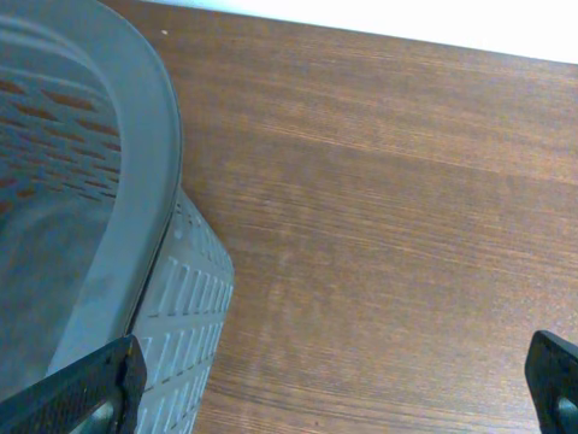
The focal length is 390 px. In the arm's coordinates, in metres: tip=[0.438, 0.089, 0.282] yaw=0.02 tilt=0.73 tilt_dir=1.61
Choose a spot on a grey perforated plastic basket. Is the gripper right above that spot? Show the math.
Grey perforated plastic basket: pixel (60, 241)
Going straight down, the gripper lands at: (341, 335)
Offset right in the picture ≈ -0.275 m
Offset up in the picture ≈ 0.085 m
Picture right, in the arm's axes = (cos(yaw), sin(yaw)) = (cos(0.02), sin(0.02)) = (1.000, 0.020)
Picture up, in the arm's axes = (-sin(yaw), cos(yaw)) = (-0.020, 1.000)
Move = offset right · picture right + offset up · picture up = -0.275 · (1.000, 0.020) + 0.085 · (-0.020, 1.000) = (-0.277, 0.080) m
Goal = tip + move = (0.438, 0.089) + (-0.277, 0.080) = (0.161, 0.169) m
Length of the move = √((-0.277)² + 0.080²) = 0.288 m
Lined up (within 0.02 m)? 0.288 ≥ 0.02, so no
